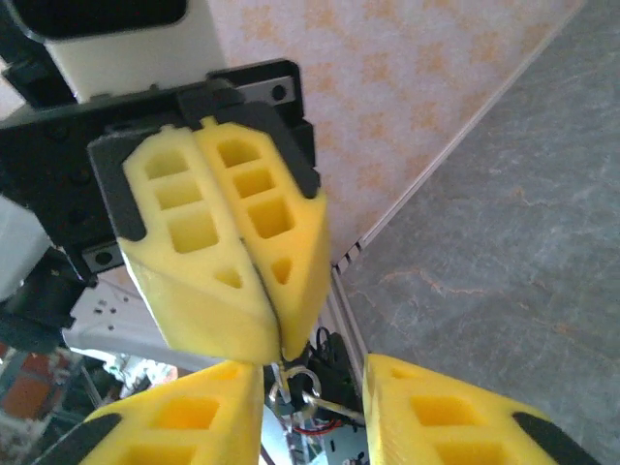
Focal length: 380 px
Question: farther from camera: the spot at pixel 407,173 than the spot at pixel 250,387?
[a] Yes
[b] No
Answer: a

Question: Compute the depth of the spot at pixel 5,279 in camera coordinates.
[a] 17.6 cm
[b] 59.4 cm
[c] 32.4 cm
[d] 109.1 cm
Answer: c

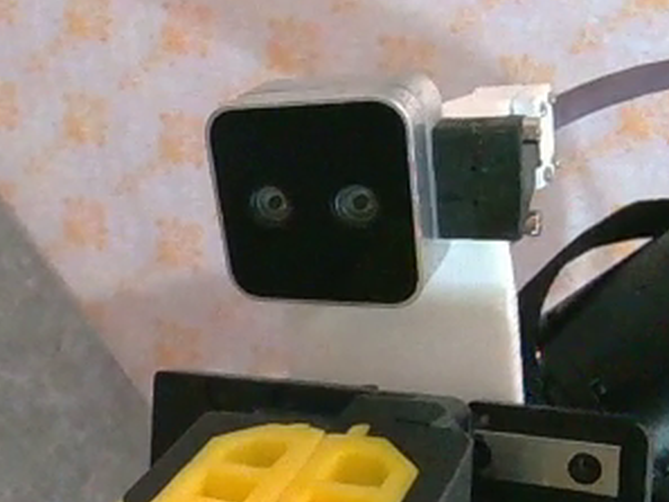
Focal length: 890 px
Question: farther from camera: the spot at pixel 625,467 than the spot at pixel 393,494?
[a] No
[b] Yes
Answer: b

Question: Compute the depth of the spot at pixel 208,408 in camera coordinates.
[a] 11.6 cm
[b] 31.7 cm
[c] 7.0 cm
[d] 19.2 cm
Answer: d

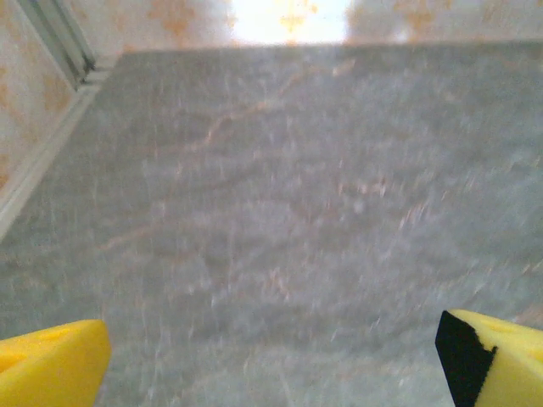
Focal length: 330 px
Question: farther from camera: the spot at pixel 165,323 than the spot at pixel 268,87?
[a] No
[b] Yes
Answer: a

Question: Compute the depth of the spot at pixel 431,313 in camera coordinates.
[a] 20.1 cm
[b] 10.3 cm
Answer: a

